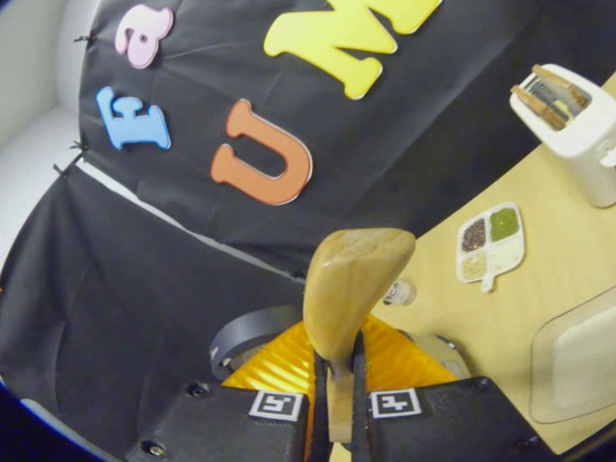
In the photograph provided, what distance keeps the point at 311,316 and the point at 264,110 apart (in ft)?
2.17

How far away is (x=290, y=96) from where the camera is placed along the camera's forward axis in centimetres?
59.0

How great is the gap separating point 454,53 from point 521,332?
0.61 metres

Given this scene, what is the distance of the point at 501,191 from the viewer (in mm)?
493

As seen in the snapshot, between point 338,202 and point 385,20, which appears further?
point 338,202

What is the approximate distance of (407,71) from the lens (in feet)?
1.53

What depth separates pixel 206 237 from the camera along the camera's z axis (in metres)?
0.98

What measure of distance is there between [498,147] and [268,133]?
57.9cm

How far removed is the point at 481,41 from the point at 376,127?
34.3 centimetres

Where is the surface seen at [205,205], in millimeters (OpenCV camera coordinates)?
(-349, -89, 893)

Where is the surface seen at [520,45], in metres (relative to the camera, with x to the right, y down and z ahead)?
(0.426, -0.418, 0.307)

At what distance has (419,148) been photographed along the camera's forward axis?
58.8 cm

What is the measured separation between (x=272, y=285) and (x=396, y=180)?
65.7 centimetres

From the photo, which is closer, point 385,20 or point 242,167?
point 385,20

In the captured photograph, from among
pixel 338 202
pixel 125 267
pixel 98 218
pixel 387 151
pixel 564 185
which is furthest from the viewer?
pixel 125 267

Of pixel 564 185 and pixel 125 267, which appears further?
pixel 125 267

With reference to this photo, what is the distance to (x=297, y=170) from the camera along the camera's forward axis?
0.73 metres

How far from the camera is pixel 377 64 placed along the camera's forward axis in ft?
1.58

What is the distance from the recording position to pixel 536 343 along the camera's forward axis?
0.28m

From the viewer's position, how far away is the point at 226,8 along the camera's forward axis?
0.44 metres

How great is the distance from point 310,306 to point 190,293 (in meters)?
1.18

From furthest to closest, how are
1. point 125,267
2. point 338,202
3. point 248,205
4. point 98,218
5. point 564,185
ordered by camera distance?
point 125,267, point 98,218, point 248,205, point 338,202, point 564,185

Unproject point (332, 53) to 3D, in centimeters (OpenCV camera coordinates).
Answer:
(4.5, -43.8, 49.3)
